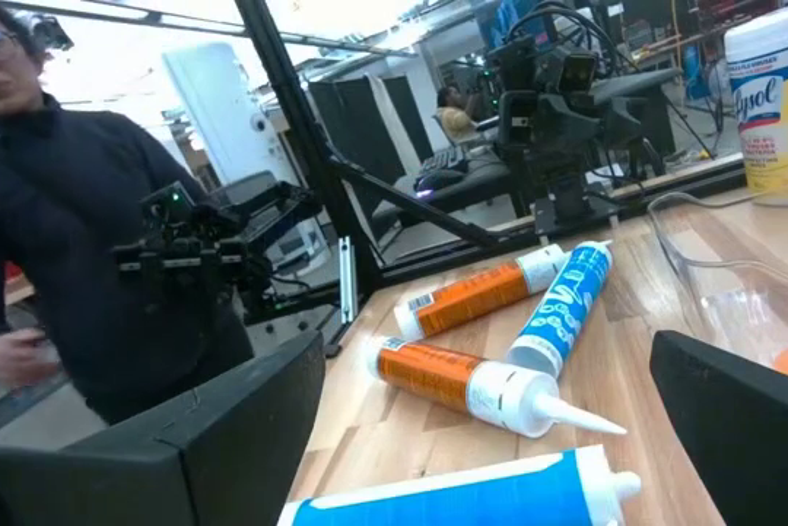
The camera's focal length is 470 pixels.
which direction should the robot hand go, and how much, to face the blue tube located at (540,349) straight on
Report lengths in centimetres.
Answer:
right 6.9, then down 15.0
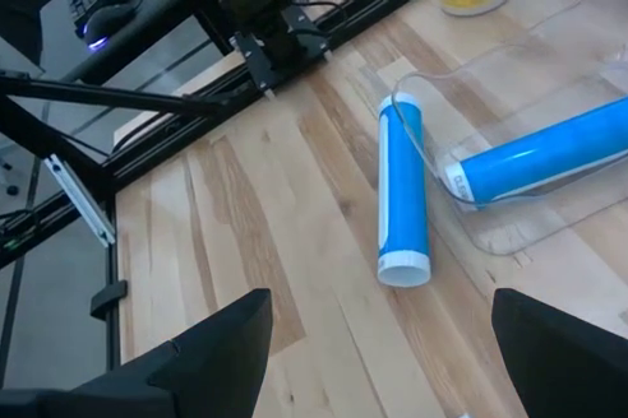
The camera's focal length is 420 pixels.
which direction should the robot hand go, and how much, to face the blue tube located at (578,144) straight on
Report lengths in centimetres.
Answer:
right 19.0, then up 0.1
